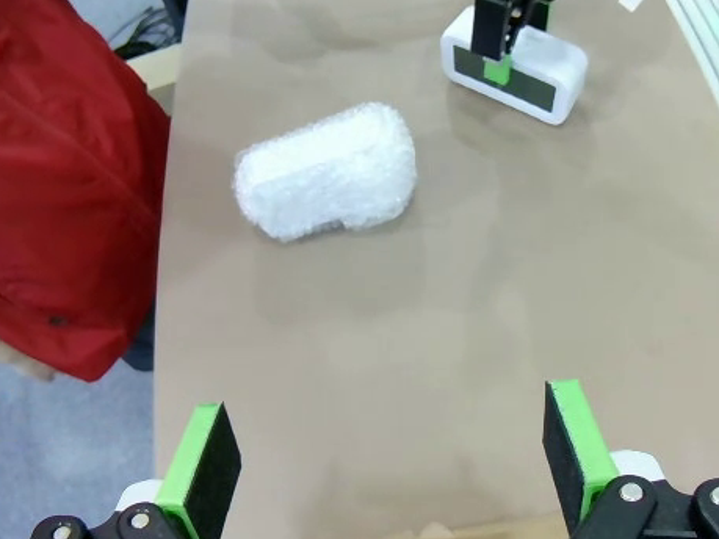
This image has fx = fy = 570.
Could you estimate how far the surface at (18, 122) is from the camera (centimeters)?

Approximately 45.0 cm.

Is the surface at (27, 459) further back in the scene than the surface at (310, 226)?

yep

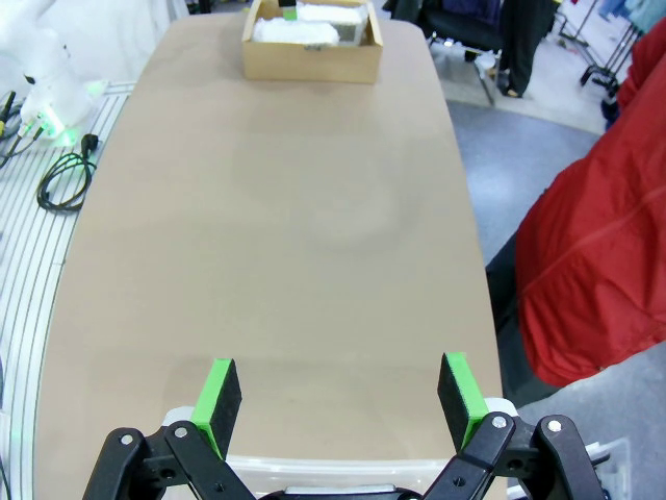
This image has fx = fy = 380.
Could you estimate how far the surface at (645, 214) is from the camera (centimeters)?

Approximately 35.7 cm.

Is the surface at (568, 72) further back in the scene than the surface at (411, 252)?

yep

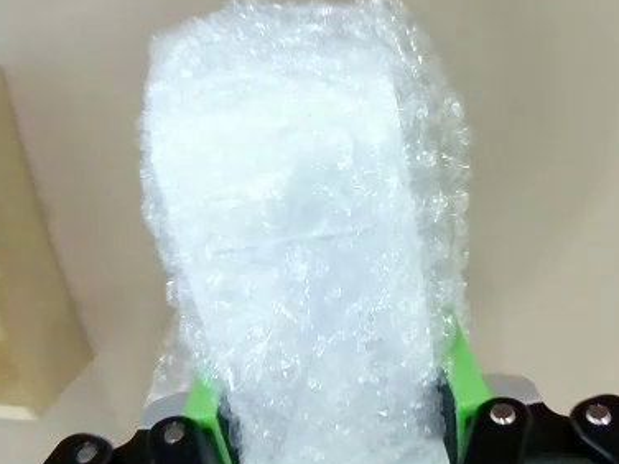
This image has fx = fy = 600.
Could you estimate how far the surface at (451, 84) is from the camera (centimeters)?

Approximately 33.1 cm.

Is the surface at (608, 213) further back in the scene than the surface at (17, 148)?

nope

